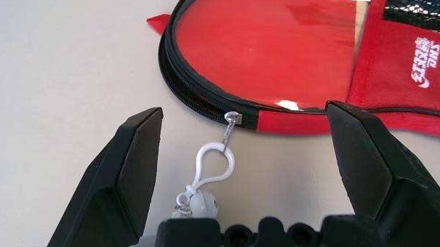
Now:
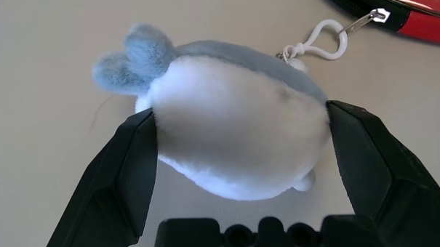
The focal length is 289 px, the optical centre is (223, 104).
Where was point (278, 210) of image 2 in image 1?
out of view
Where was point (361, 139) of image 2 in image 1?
on the gripper
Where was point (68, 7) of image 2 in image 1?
out of view
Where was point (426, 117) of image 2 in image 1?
hidden
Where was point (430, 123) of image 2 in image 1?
out of view
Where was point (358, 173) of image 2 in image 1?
on the gripper
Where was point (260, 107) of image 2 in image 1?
out of view
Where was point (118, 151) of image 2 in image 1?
on the gripper
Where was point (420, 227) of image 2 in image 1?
on the gripper
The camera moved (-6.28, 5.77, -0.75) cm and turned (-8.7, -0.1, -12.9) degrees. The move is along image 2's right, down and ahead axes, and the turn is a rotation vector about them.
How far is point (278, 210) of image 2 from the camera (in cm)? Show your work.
Match in image 1: out of view, so can't triangulate
Depth by eye ≈ 14.7 cm
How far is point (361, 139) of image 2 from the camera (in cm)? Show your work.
Match in image 1: it moves with the camera, so can't triangulate
Depth by eye ≈ 9.0 cm
